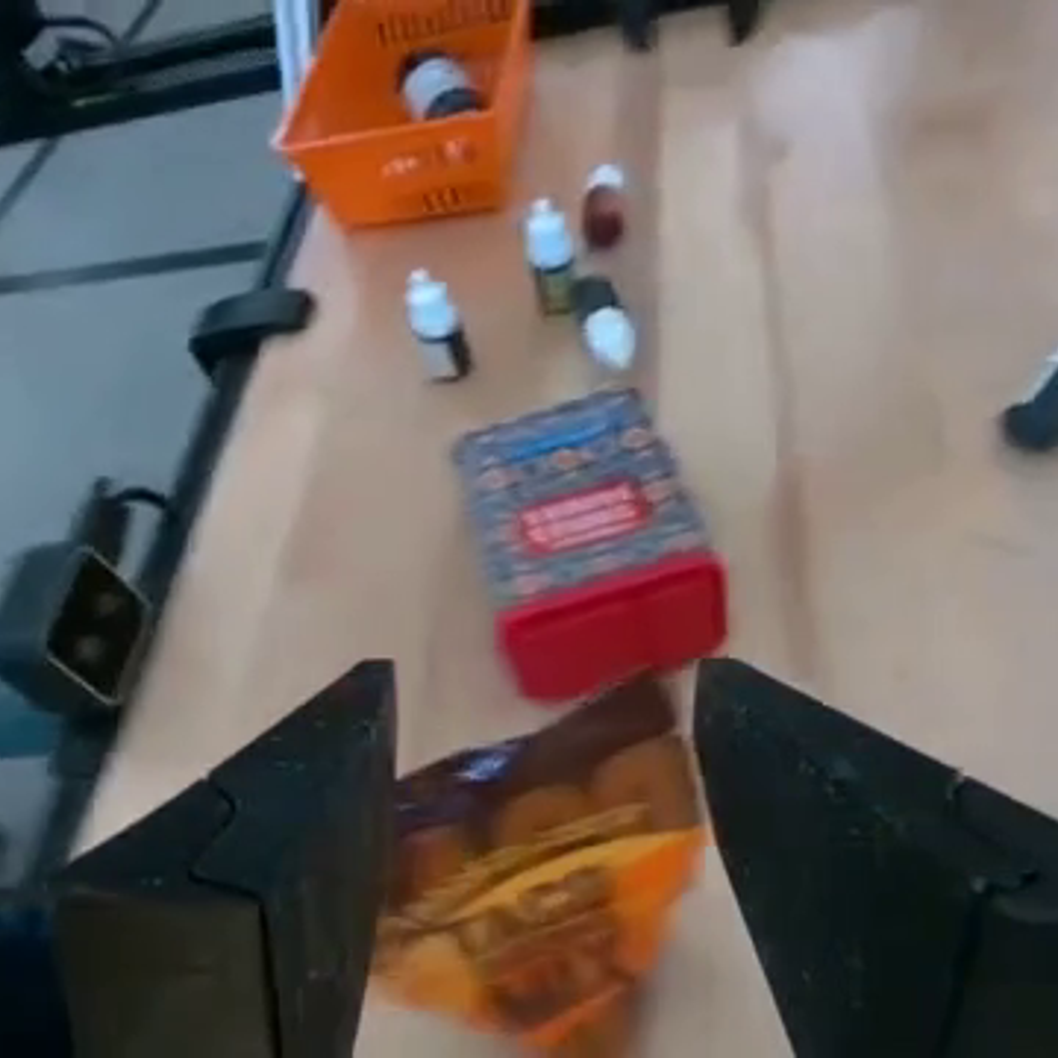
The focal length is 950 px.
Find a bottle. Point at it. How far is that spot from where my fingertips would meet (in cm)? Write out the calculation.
Where the fingertips would meet: at (544, 696), depth ≈ 10.9 cm
Bottle: at (548, 233), depth ≈ 38.2 cm
Ahead = object depth - fingertip depth = 38.2 - 10.9 = 27.3 cm
Right of the fingertips ≈ 2.8 cm
Down from the fingertips ≈ -14.0 cm
Total distance = √(ahead² + right² + down²) = √(27.3² + 2.8² + (-14.0)²) = 30.8 cm
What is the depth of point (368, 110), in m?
0.523
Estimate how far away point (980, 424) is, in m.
0.318
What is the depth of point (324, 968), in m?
0.073
